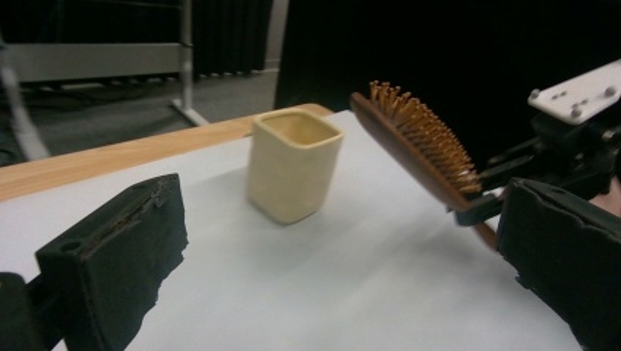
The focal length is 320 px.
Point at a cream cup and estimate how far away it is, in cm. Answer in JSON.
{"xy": [293, 164], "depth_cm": 32.3}
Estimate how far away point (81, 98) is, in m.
1.795
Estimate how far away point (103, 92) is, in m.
1.907
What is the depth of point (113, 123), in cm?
166.0
